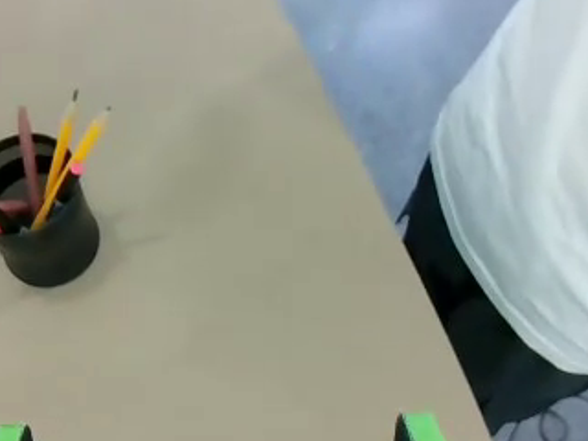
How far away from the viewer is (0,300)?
49.2cm

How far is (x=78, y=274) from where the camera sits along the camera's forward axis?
1.656 feet

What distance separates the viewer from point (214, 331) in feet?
1.641

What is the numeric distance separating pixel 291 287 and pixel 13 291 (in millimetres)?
222

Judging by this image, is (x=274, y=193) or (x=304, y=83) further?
(x=304, y=83)

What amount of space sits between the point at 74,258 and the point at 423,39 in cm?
165.1

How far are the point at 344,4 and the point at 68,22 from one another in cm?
145.6

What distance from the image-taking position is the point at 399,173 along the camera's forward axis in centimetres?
170.1

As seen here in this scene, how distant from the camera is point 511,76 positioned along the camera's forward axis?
0.542 metres

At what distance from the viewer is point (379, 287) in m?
0.530

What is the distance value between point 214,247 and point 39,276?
0.461 ft

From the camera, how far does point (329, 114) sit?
23.67 inches

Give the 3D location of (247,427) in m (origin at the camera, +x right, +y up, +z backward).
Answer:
(-0.032, -0.150, -0.469)

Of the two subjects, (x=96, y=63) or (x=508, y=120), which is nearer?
(x=508, y=120)

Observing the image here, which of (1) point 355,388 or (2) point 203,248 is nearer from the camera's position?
(1) point 355,388

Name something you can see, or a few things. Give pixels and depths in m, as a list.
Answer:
- holder [46, 239]: 0.438 m

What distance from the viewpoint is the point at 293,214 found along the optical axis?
55.2 cm

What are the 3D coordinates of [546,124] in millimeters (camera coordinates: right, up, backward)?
(205, 78, -509)
